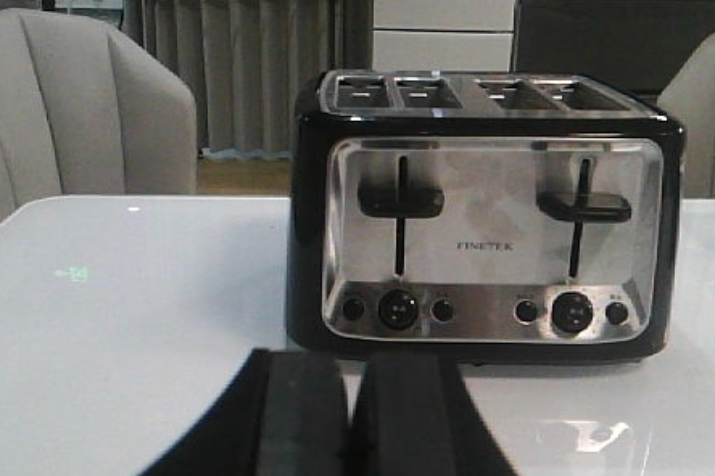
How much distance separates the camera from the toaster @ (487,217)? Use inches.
19.8 in.
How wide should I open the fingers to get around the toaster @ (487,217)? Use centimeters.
24.5 cm.
